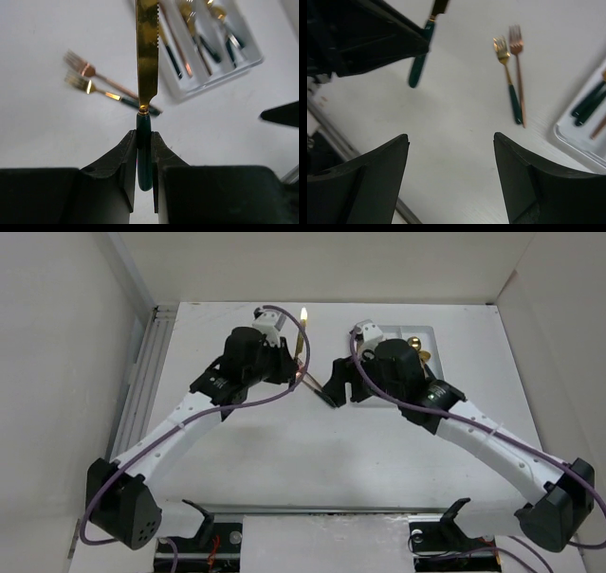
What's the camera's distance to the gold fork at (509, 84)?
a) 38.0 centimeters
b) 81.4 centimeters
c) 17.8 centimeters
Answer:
a
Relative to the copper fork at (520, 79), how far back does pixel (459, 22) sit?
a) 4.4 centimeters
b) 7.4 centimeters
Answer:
b
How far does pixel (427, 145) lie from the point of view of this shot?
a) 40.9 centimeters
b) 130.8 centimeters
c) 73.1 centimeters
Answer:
a
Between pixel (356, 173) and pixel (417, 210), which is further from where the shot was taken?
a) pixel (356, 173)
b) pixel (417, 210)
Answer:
b
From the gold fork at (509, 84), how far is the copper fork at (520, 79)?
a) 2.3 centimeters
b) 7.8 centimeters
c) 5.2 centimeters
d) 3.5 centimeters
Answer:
a
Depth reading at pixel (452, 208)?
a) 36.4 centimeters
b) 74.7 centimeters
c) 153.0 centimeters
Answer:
a
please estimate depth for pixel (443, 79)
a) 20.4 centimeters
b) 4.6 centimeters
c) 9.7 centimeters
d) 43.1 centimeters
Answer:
d
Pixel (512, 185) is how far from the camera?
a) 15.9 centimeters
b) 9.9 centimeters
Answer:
b
